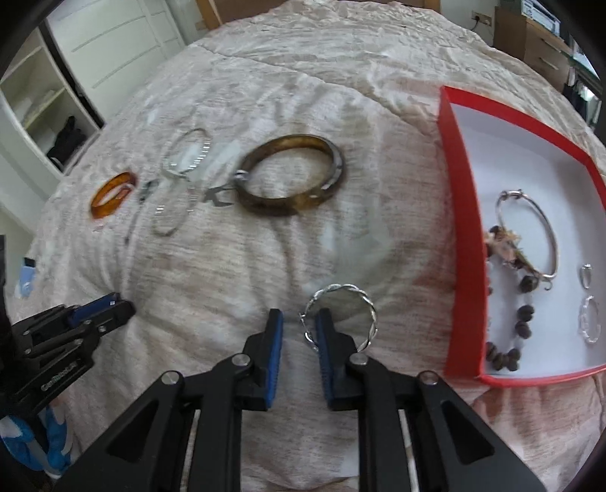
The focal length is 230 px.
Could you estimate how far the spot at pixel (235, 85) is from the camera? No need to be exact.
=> Approximately 10 in.
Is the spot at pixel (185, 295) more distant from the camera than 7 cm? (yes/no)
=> Yes.
